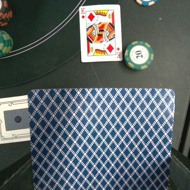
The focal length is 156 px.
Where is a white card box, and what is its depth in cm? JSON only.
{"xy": [11, 120], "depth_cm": 21.7}
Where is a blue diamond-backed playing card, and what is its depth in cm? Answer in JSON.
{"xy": [100, 139], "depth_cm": 6.7}
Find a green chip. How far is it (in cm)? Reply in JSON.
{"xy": [139, 55], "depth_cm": 21.7}
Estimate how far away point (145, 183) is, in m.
0.071
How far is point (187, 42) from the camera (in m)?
0.233
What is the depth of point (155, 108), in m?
0.067
